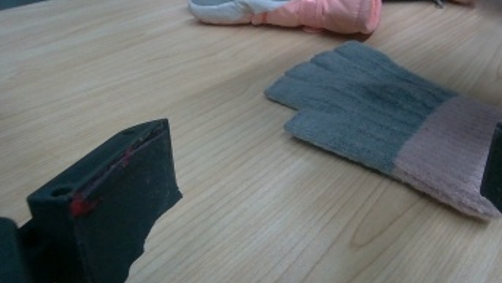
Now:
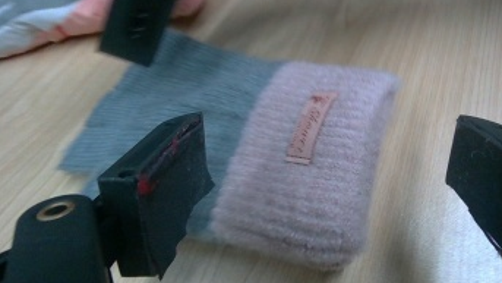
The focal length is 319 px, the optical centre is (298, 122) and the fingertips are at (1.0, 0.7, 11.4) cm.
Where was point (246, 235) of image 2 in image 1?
[415, 181]
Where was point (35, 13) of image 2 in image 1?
[256, 0]
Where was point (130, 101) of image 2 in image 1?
[321, 72]
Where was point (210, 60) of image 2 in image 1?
[387, 69]
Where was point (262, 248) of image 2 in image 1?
[429, 192]
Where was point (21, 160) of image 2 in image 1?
[223, 86]
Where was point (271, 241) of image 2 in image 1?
[433, 190]
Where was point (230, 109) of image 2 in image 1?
[408, 106]
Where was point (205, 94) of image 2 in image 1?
[384, 89]
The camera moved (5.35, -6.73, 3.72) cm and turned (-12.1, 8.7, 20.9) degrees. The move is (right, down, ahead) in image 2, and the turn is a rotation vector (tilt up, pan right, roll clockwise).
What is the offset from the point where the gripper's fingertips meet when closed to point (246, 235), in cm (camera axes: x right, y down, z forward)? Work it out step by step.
Same point in image 1: (415, 181)
Lens distortion: small
Without the rotation = (415, 181) rotated by (12.1, -8.7, -20.9) degrees = (364, 78)
Parallax in y = 78 - 235 = -157 px
Pixels from centre = 78 - 122 = -44 px
Depth = (focal length * move down - pixels from centre * move ahead) / parallax = (319 * (-6.73) - (-44) * 3.72) / (-157) = (-2146.87 - (-163.68)) / (-157) = -1983.19 / (-157) = 12.6 cm
Right of the camera = (x - centre x) * depth / focal length = (246 - 298) * 12.6 / 319 = -2.1 cm
Down from the camera = (y - centre y) * depth / focal length = (235 - 122) * 12.6 / 319 = 4.5 cm
Offset = (right, down, depth) - fingertips = (-2.1, 4.5, 12.6) - (1.0, 0.7, 11.4) = (-3.1, 3.8, 1.2) cm
Between the fingers? no
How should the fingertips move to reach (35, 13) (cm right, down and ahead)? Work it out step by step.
Same point in image 1: (256, 0)
Lens distortion: small
Without the rotation = (256, 0) rotated by (12.1, -8.7, -20.9) degrees = (137, -54)
Parallax in x = 137 - 35 = 102 px
Pixels from centre = 137 - 298 = -161 px
Depth = (focal length * move right - pixels from centre * move ahead) / parallax = (319 * 5.35 - (-161) * 3.72) / 102 = (1706.65 - (-598.92)) / 102 = 2305.57 / 102 = 22.6 cm
Right of the camera: about -18.8 cm
Down from the camera: about -7.7 cm
Offset = (right, down, depth) - fingertips = (-18.8, -7.7, 22.6) - (1.0, 0.7, 11.4) = (-19.8, -8.4, 11.2) cm
Between the fingers? no
